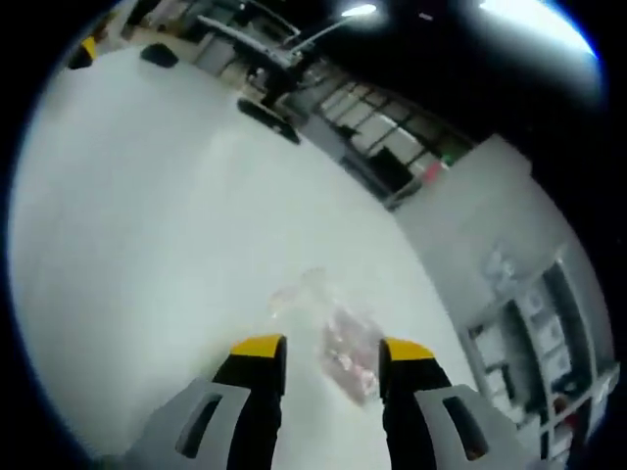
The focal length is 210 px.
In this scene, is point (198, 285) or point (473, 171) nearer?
point (198, 285)

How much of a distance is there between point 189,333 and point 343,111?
5.481 metres

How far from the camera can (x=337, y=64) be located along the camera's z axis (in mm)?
3665

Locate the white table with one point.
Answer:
(147, 215)

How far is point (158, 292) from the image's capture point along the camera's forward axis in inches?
3.08

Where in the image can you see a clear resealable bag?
[328,328]

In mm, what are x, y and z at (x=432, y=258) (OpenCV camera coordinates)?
(1271, 188, 2269)

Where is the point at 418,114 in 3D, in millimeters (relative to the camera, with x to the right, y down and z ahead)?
(1883, -2641, 3351)

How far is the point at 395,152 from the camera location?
3.577 meters

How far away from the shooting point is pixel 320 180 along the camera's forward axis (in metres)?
0.403

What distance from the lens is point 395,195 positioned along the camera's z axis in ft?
8.337

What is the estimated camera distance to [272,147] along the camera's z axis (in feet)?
1.057

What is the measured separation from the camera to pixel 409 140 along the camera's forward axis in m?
3.436

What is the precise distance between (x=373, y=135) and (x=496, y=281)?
140.19 inches

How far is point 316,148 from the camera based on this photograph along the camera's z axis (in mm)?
613

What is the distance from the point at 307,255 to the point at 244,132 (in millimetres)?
221

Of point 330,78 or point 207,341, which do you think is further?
point 330,78

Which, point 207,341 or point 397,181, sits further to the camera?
point 397,181

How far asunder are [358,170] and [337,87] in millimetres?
3755
